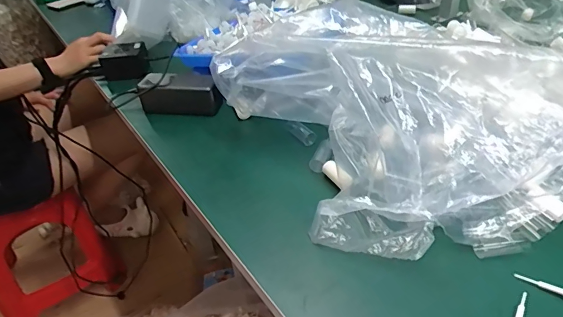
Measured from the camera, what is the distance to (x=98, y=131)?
3.342 ft

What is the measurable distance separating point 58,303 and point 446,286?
1182mm

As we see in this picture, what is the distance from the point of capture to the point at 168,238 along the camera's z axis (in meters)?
1.319

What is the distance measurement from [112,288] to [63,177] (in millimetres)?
436

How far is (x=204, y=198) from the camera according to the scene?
499 millimetres

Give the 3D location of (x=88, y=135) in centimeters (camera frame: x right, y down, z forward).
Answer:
(-49.3, -5.8, 102.7)

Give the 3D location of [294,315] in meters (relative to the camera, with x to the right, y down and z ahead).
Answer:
(0.012, 0.142, 0.366)

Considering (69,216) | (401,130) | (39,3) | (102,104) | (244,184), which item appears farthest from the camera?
(39,3)

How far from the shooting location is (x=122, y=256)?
1281mm

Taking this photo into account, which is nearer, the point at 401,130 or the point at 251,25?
the point at 401,130

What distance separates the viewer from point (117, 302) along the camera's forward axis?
1.219 m

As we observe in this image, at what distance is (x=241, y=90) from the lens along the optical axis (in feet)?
1.909

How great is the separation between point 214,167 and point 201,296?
283 millimetres

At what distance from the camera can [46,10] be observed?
3.888 feet

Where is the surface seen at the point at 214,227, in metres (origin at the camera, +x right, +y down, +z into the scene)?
(-0.077, 0.079, 0.462)

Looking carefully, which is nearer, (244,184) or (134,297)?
(244,184)

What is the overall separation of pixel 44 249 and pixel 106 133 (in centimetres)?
69.8

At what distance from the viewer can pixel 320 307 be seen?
0.373m

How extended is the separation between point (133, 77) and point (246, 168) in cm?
37.1

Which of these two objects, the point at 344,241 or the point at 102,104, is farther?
the point at 102,104

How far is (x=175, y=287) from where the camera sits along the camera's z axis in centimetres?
128.1

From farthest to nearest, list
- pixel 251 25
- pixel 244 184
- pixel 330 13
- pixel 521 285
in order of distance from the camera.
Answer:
1. pixel 251 25
2. pixel 330 13
3. pixel 244 184
4. pixel 521 285

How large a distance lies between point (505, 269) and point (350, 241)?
0.495ft
